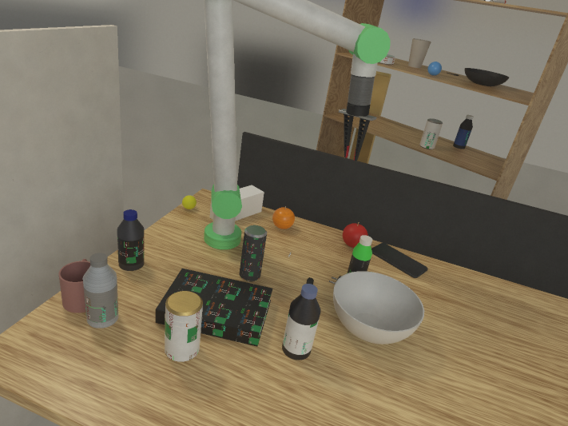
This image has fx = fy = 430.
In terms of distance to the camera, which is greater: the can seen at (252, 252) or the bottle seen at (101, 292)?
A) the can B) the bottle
A) the can
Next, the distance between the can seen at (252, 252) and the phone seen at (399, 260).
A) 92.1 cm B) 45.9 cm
B) 45.9 cm
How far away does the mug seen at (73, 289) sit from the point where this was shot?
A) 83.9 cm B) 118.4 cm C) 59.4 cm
A) 83.9 cm
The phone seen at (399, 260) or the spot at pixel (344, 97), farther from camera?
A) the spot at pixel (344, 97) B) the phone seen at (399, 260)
A) the spot at pixel (344, 97)
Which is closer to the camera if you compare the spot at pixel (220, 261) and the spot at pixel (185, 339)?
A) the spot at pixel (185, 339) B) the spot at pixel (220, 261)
A) the spot at pixel (185, 339)
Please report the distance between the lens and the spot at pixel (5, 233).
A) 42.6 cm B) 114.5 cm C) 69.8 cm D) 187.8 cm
B) 114.5 cm
